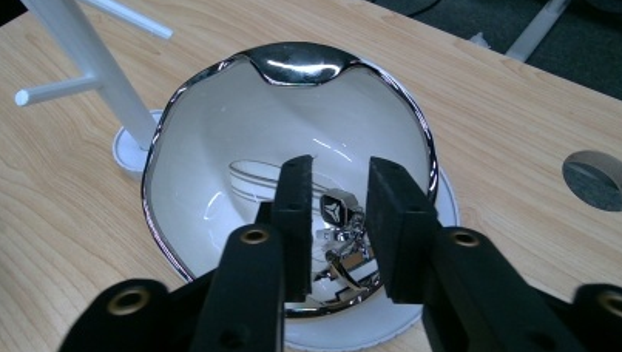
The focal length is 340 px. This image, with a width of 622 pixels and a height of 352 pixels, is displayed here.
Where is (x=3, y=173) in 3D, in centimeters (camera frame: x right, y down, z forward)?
(-24.2, -0.2, 26.4)

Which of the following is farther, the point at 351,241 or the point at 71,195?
the point at 71,195

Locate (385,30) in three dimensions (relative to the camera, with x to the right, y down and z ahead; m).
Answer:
(0.073, -0.143, 0.326)

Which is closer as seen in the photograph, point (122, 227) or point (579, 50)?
point (122, 227)

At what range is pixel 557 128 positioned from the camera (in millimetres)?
260

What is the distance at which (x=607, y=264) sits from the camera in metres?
0.21

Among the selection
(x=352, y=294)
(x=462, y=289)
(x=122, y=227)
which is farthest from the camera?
(x=122, y=227)

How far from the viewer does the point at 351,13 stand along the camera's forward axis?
34.1cm

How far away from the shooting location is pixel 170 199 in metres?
0.16

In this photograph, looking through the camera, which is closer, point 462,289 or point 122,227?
point 462,289

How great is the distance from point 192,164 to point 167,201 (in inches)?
1.28

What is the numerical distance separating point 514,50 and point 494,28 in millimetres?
160

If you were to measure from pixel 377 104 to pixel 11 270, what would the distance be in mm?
260

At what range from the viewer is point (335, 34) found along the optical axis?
326mm

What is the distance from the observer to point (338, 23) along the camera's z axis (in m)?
0.33

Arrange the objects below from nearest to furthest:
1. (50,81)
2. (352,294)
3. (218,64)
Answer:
(352,294) → (218,64) → (50,81)

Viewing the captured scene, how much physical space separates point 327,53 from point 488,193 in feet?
0.54

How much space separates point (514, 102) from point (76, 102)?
1.241 ft

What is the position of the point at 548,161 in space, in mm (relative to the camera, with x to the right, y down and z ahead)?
(176, -11, 246)

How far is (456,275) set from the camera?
6.3 cm

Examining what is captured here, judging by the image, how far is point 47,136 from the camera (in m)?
0.28

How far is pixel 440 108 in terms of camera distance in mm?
275
